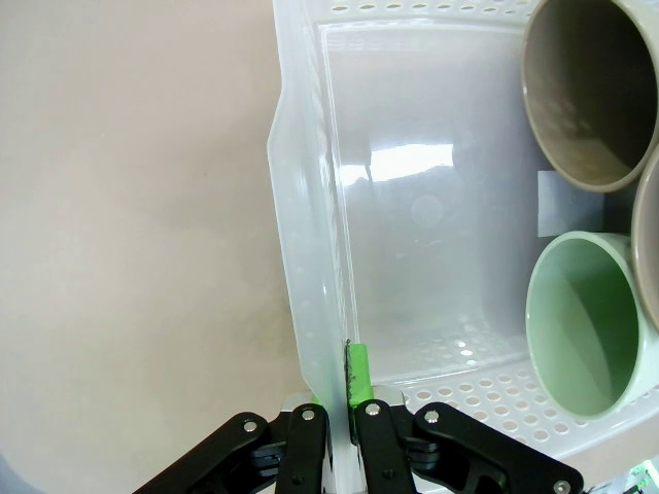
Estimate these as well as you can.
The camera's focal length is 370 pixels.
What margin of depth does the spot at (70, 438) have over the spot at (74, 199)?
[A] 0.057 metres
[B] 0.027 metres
A
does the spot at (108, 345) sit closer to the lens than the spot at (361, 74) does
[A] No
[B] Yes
A
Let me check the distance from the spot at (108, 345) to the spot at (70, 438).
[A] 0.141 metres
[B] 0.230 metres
A
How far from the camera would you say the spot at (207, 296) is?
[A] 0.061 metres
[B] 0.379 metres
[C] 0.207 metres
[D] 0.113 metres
C
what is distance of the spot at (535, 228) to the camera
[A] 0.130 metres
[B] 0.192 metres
B
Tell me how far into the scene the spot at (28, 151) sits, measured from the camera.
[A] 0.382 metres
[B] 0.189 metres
B
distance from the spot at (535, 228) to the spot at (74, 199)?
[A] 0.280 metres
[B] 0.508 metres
A
